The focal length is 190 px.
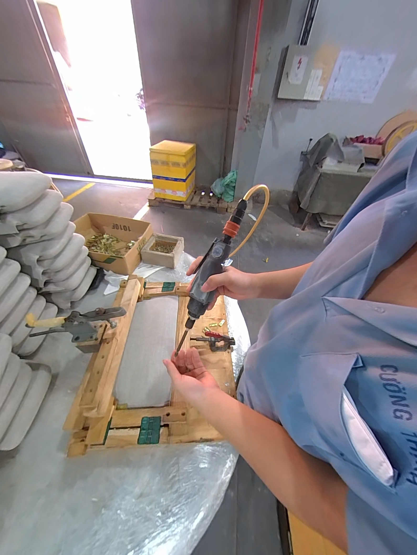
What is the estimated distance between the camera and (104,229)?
109.6cm

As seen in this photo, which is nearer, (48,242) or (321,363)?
(321,363)

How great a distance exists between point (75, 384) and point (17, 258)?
42.4 centimetres

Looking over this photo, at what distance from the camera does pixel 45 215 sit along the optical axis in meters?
0.566

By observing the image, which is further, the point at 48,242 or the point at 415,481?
the point at 48,242

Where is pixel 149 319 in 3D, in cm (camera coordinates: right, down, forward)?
(-20.2, 14.2, 64.7)

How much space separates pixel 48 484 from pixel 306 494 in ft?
1.787

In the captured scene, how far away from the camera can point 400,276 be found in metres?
0.164

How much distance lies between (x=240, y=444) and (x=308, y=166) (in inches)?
112.04

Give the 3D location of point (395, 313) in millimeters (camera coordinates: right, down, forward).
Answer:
(145, 28, 148)

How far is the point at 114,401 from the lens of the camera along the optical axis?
0.487 meters

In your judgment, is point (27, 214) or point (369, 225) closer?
point (369, 225)

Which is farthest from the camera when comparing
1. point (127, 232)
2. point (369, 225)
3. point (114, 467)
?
point (127, 232)

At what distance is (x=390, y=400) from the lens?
144 millimetres

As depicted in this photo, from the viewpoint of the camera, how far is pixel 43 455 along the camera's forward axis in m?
0.453

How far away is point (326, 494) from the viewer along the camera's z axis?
0.800ft

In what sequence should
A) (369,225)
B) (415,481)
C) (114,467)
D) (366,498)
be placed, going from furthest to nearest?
(114,467) → (369,225) → (366,498) → (415,481)

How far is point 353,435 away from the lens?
5.49 inches

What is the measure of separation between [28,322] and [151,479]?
48.2cm

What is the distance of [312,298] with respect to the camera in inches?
9.62

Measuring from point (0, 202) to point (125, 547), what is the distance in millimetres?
816

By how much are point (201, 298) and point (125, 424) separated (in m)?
0.370

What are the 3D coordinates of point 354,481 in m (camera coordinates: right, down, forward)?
(0.126, 0.177, 0.164)
